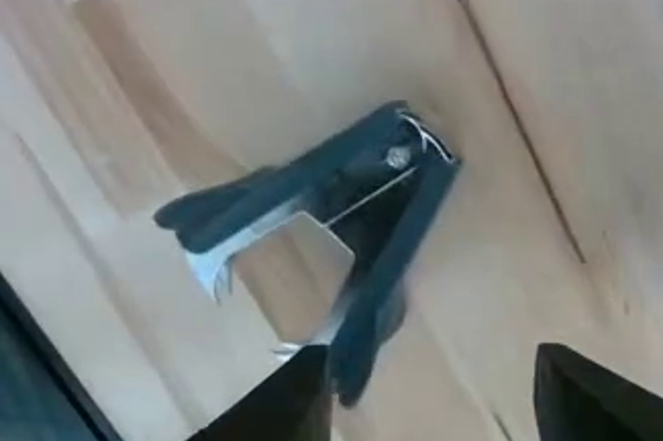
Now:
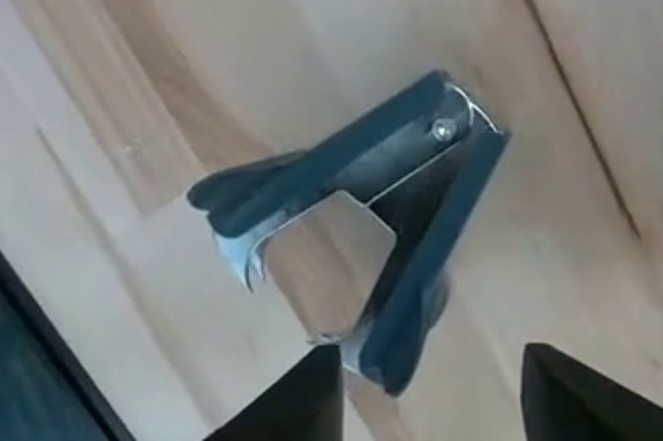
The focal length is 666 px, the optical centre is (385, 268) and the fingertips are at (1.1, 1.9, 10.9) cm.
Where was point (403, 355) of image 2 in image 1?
[361, 365]
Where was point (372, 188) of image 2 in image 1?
[331, 210]
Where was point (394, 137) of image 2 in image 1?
[352, 164]
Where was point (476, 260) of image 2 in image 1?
[431, 277]
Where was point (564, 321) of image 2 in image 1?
[516, 335]
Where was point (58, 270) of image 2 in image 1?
[37, 267]
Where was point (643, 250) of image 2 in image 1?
[586, 272]
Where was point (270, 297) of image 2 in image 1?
[239, 305]
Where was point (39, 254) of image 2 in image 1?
[19, 251]
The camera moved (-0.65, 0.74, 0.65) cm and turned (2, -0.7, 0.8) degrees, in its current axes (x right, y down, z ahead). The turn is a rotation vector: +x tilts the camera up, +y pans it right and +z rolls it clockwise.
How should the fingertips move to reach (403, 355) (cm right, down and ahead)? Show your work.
Same point in image 1: (361, 365)
Lens distortion: small
Corrected for the turn = (361, 365) rotated by (-2, 0.7, -0.8) degrees = (371, 389)
Shift in y = 389 - 355 = 34 px
Pixels from centre = 389 - 268 = 121 px
Depth = (focal length × move down - pixels from centre × move ahead) / shift = (666 × 0.74 - 121 × 0.65) / 34 = (492.84 - 78.65) / 34 = 414.19 / 34 = 12.2 cm
Right of the camera = (x - centre x) × depth / focal length = (403 - 385) × 12.2 / 666 = 0.3 cm
Down from the camera = (y - centre y) × depth / focal length = (355 - 268) × 12.2 / 666 = 1.6 cm
From the fingertips = (right, down, depth) - fingertips = (0.3, 1.6, 12.2) - (1.1, 1.9, 10.9) = (-0.8, -0.3, 1.3) cm
Between the fingers? maybe
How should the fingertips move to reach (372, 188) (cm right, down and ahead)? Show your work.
Same point in image 1: (331, 210)
Lens distortion: small
Corrected for the turn = (331, 210) rotated by (-2, 0.7, -0.8) degrees = (339, 234)
Shift in y = 234 - 188 = 46 px
Pixels from centre = 234 - 268 = -34 px
Depth = (focal length × move down - pixels from centre × move ahead) / shift = (666 × 0.74 - (-34) × 0.65) / 46 = (492.84 - (-22.1)) / 46 = 514.94 / 46 = 11.2 cm
Right of the camera = (x - centre x) × depth / focal length = (372 - 385) × 11.2 / 666 = -0.2 cm
Down from the camera = (y - centre y) × depth / focal length = (188 - 268) × 11.2 / 666 = -1.3 cm
From the fingertips = (right, down, depth) - fingertips = (-0.2, -1.3, 11.2) - (1.1, 1.9, 10.9) = (-1.3, -3.2, 0.3) cm
Between the fingers? no
